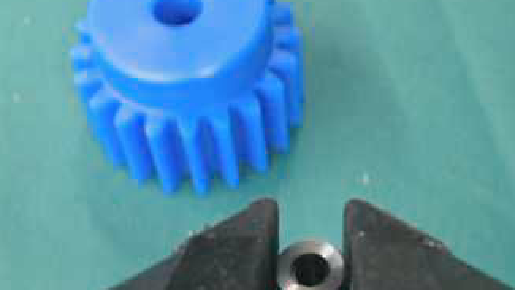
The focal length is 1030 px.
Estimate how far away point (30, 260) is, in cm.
28.7
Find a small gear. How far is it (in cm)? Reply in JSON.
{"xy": [186, 56], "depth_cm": 26.7}
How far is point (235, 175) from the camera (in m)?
0.291
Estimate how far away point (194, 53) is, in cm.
26.7
